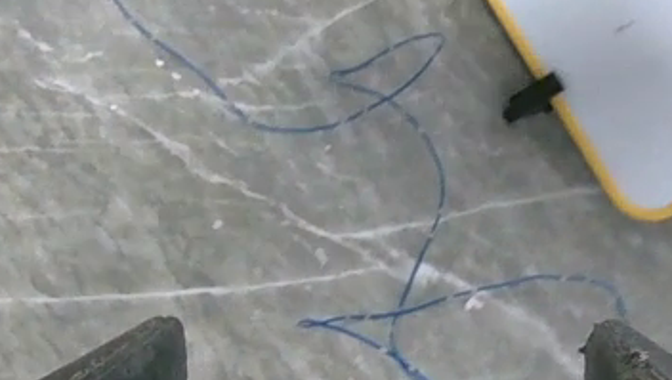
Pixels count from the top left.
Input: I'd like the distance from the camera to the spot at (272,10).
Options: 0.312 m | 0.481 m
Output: 0.481 m
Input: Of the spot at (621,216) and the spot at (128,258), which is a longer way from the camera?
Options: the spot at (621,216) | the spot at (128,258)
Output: the spot at (621,216)
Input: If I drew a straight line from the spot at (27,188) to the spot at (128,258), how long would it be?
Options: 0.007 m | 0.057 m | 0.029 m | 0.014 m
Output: 0.057 m
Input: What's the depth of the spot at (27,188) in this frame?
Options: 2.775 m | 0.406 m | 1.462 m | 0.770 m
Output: 0.406 m
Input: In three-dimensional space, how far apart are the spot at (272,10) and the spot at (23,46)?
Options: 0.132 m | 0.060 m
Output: 0.132 m
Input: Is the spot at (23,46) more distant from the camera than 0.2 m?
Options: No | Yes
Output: Yes
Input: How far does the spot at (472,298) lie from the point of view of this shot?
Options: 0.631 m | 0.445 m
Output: 0.445 m
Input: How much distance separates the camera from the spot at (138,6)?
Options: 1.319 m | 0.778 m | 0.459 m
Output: 0.459 m
